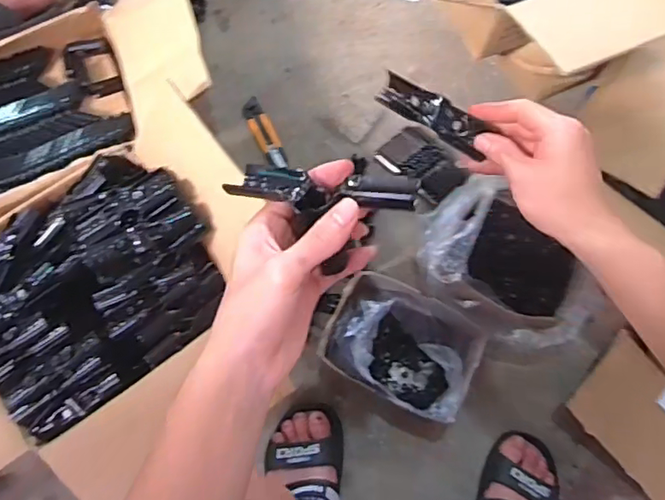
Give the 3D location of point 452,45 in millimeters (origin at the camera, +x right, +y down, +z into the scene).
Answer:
(213, -361, 1012)

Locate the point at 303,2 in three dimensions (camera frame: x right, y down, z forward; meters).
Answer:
(-0.052, -0.447, 1.036)

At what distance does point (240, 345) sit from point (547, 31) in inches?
23.88

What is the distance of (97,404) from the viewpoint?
723 millimetres

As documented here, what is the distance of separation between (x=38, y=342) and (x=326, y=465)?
40.8 cm

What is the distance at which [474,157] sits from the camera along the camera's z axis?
50.8 cm

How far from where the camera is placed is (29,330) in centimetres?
68.4

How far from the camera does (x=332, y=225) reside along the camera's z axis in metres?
0.352

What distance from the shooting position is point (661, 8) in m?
0.732

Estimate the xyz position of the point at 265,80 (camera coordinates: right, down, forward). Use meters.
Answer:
(-0.114, -0.288, 0.969)

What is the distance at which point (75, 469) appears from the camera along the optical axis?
2.349 feet

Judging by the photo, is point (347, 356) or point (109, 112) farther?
point (109, 112)

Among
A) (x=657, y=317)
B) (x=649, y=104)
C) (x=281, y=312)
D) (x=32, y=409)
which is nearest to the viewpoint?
(x=281, y=312)

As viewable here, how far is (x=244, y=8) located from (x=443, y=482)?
0.865 m

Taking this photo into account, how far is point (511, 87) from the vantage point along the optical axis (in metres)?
0.997

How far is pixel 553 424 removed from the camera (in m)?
0.851

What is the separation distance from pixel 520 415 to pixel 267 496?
1.764 feet

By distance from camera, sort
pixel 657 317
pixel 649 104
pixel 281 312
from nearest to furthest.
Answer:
pixel 281 312 → pixel 657 317 → pixel 649 104

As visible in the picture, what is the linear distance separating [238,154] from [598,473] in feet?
2.362

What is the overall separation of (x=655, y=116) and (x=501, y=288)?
0.328 m

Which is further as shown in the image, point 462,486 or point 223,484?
point 462,486

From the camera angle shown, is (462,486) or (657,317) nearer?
(657,317)

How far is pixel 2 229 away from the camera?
2.560 ft
